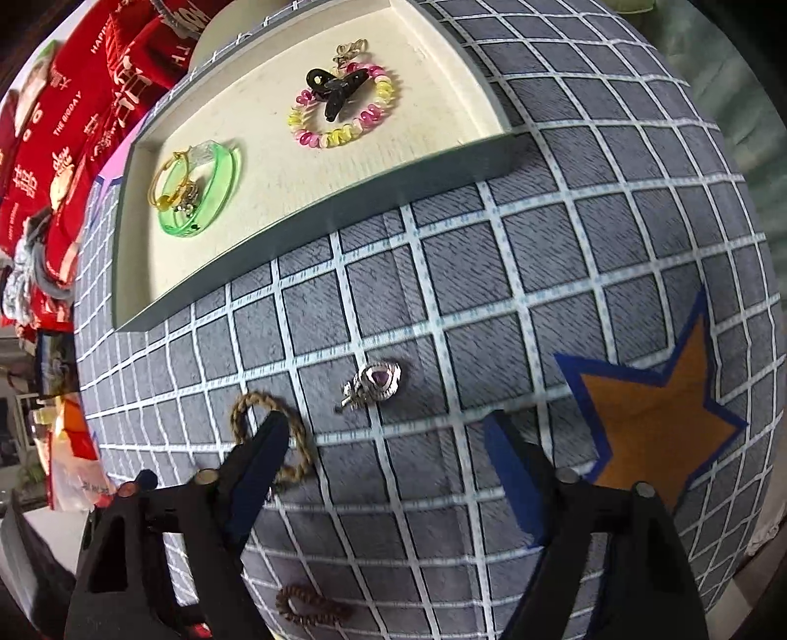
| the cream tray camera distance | 13 centimeters. |
